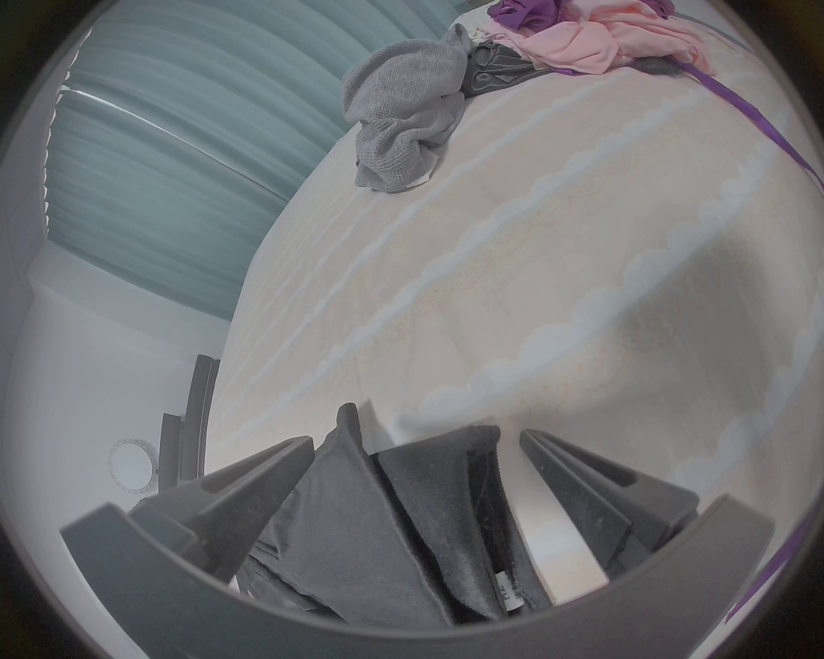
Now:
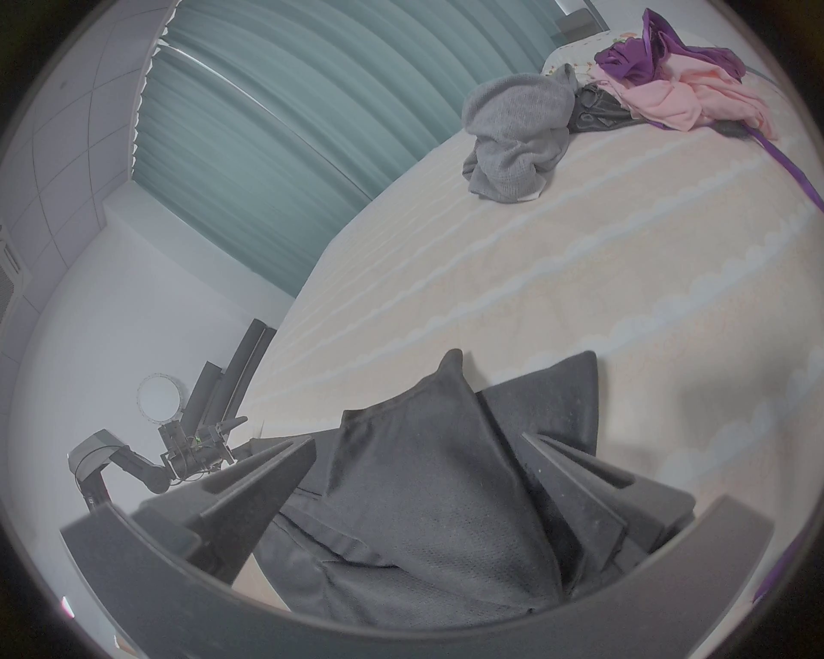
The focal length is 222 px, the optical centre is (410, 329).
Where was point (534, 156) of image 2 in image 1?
[417, 132]
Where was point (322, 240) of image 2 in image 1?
[246, 256]
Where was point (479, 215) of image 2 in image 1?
[371, 211]
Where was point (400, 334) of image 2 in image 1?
[308, 368]
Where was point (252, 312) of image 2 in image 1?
[194, 349]
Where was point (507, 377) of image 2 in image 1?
[405, 421]
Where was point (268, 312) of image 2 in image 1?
[209, 346]
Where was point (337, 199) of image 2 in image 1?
[252, 210]
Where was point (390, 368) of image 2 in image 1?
[305, 410]
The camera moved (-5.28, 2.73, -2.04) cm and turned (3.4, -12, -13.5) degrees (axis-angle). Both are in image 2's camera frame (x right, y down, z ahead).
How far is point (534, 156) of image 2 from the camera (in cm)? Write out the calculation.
In image 1: (417, 132)
Lens distortion: too large to triangulate
Estimated depth ≈ 18.2 cm
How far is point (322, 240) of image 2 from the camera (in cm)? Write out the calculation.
In image 1: (246, 256)
Lens distortion: too large to triangulate
Estimated depth ≈ 182.6 cm
